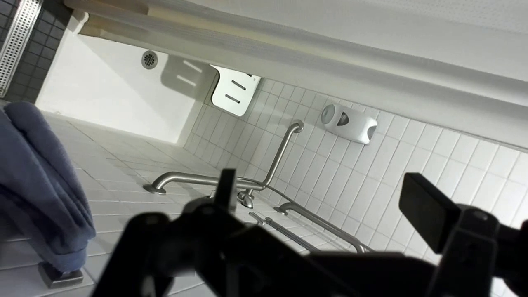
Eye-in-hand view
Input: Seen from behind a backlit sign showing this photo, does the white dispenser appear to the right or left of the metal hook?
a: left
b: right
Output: a: left
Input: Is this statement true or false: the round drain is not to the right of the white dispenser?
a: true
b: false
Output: a: true
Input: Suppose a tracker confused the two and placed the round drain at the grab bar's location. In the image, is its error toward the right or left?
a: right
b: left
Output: a: right
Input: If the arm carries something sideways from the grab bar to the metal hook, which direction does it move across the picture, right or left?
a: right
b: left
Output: b: left
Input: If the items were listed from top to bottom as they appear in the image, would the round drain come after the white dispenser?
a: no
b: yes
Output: a: no
